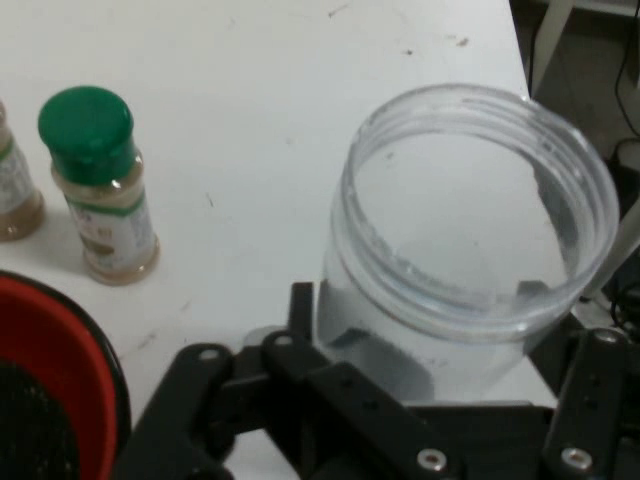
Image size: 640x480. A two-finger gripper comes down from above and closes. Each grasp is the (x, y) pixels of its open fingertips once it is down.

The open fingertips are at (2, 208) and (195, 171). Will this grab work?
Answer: Yes

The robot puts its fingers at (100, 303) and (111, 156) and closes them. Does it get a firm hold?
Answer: No

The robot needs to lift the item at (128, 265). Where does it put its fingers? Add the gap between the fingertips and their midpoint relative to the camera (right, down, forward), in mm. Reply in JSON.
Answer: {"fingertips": [[24, 183], [167, 153]], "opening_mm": 60, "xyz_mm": [-98, -32, 268]}

